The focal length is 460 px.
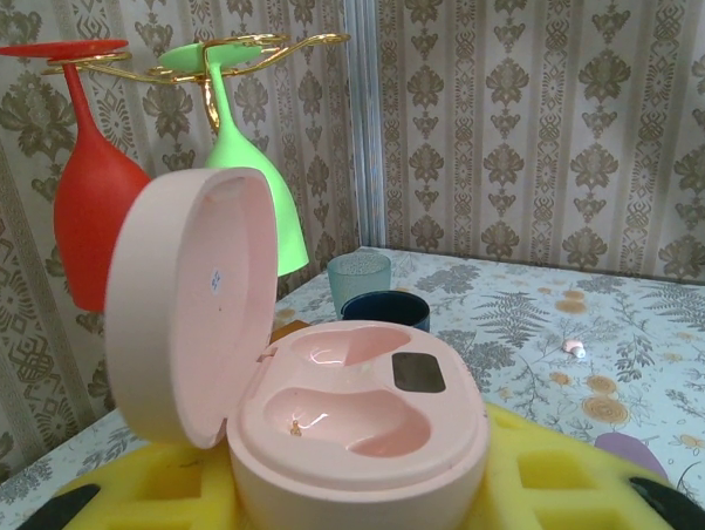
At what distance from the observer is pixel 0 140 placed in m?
0.38

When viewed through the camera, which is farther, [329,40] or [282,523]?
[329,40]

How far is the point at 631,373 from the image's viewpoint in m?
0.47

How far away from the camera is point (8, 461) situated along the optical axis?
41.0 cm

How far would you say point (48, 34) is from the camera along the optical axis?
399 millimetres

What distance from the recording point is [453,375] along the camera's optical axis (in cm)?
7.7

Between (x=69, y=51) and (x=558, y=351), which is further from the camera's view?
(x=558, y=351)

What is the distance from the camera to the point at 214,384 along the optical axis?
7.3 cm

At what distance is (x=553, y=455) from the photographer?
6.7cm

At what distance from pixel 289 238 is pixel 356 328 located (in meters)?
0.26

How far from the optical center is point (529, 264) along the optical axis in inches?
32.31

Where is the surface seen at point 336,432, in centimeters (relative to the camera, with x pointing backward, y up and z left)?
(-6.9, -2.5, 0.2)

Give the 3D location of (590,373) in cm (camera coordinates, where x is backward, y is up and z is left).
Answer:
(-47.9, -11.5, -25.2)

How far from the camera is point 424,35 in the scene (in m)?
0.77

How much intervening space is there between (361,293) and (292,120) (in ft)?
1.09

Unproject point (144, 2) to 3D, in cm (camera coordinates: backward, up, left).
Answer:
(-47.2, 27.4, 21.7)

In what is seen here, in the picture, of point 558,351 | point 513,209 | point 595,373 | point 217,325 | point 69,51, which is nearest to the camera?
point 217,325

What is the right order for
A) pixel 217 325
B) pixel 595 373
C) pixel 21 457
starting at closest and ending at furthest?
pixel 217 325 < pixel 21 457 < pixel 595 373

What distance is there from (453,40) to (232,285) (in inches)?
30.97

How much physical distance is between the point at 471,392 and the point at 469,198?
798mm

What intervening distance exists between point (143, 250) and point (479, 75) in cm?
80.2

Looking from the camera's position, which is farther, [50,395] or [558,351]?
[558,351]

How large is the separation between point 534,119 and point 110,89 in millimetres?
610
